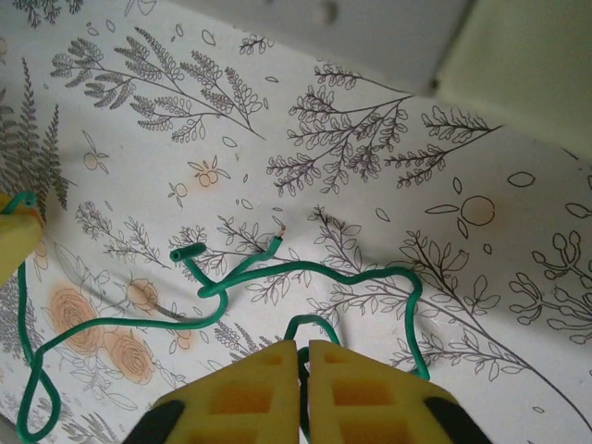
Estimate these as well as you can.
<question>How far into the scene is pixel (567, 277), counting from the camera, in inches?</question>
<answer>approximately 3.9 inches</answer>
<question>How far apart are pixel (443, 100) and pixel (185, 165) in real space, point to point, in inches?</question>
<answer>approximately 3.8 inches</answer>
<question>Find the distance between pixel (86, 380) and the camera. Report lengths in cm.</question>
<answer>approximately 20.0 centimetres</answer>
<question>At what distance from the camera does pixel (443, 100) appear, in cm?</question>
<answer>approximately 10.2 centimetres</answer>
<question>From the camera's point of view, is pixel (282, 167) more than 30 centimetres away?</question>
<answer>nope</answer>
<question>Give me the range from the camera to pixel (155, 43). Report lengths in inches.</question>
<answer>approximately 5.3 inches</answer>
